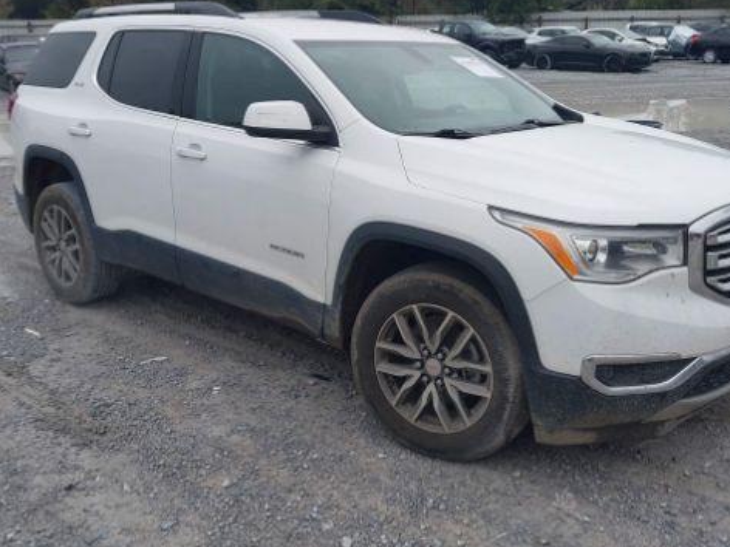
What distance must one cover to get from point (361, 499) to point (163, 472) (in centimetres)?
88

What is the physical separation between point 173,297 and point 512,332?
3.23m

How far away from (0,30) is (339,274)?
4673 centimetres

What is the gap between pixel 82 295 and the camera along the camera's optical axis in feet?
18.4

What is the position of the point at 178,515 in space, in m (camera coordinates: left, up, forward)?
(0.72, -0.94, 3.31)

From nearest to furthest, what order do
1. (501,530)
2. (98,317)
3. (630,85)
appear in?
1. (501,530)
2. (98,317)
3. (630,85)

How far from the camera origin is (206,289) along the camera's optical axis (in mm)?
4644

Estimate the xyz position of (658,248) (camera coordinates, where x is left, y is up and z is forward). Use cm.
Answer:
(-109, 9, 308)

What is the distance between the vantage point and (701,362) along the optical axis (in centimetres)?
312

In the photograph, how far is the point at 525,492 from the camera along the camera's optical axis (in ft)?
11.2

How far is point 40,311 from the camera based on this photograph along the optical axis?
18.5 feet

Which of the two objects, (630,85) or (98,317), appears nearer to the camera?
(98,317)

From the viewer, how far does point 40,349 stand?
4999 mm

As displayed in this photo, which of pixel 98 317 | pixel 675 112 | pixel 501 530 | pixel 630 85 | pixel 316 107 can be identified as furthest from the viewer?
pixel 630 85

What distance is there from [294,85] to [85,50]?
212cm

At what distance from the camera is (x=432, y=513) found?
327 cm

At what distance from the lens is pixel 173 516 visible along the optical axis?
330cm

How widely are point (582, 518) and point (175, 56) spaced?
3.30 meters

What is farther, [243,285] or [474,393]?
[243,285]

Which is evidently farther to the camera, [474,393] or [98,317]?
[98,317]

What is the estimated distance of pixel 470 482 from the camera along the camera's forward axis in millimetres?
3461

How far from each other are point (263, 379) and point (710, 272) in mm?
2374

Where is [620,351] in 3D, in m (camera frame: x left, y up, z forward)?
(-0.94, -0.29, 3.05)
